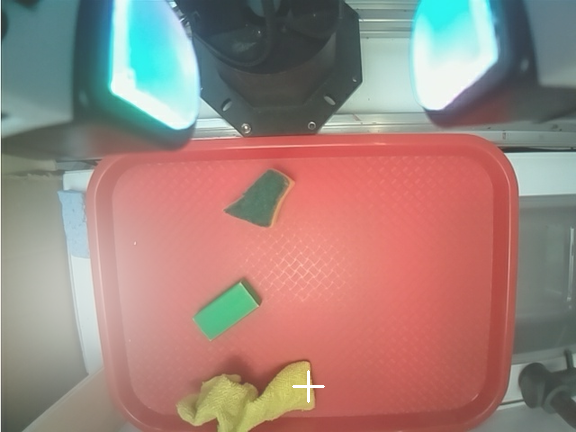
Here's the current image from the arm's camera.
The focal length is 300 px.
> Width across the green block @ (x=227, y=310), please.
Approximately 3.0 cm
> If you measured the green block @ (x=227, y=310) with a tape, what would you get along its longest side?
Approximately 6.5 cm
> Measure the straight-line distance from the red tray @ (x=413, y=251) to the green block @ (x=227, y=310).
Approximately 19.1 cm
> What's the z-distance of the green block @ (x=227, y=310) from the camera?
Approximately 28.4 cm
